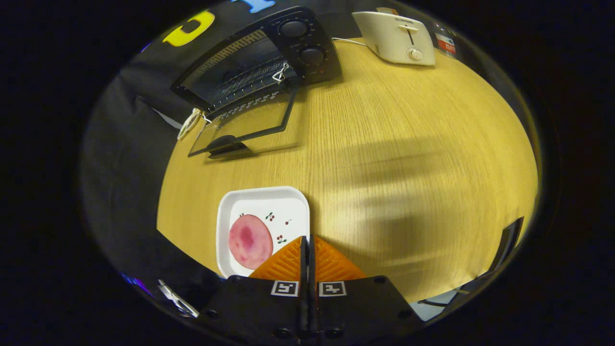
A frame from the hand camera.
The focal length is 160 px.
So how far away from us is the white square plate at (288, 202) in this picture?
17.1 centimetres
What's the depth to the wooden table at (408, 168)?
13.6 centimetres
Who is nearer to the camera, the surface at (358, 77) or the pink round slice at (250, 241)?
the pink round slice at (250, 241)
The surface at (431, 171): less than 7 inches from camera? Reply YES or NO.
YES
